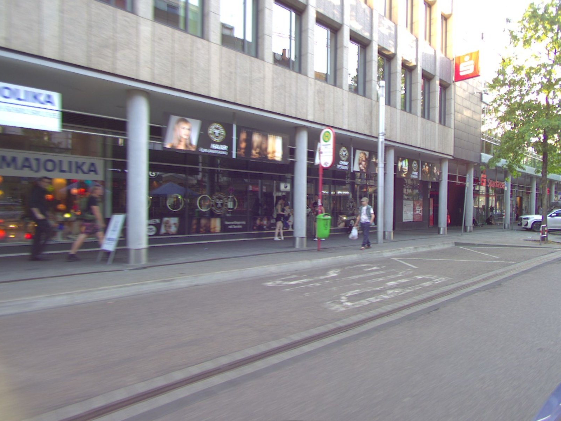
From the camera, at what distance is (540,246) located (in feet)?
44.8

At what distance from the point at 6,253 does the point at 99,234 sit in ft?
8.28

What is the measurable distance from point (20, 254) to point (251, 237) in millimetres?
7207

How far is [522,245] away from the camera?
45.3ft

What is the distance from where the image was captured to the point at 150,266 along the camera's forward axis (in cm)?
767

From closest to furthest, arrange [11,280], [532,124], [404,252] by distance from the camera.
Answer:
[11,280], [404,252], [532,124]

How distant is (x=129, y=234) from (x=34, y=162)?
384 centimetres

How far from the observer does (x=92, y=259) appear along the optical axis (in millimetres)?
8467

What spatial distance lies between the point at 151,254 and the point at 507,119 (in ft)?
55.4

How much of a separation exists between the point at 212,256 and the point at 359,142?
8.18m

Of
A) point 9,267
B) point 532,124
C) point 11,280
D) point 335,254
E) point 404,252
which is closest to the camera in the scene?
point 11,280

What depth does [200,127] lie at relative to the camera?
9074 millimetres

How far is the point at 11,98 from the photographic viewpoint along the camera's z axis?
668cm

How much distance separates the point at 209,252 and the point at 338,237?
636cm

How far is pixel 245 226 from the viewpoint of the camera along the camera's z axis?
45.1 ft

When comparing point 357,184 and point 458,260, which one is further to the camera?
point 357,184

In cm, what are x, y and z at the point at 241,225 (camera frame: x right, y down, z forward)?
(-150, 56, 1361)

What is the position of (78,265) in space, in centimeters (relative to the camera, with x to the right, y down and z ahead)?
(-439, 114, 779)

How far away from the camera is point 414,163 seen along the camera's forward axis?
51.6ft

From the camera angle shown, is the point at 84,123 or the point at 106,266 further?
the point at 84,123

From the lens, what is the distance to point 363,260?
9.48 meters

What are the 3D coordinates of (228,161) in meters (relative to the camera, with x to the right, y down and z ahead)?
(-2.48, -2.25, 16.87)
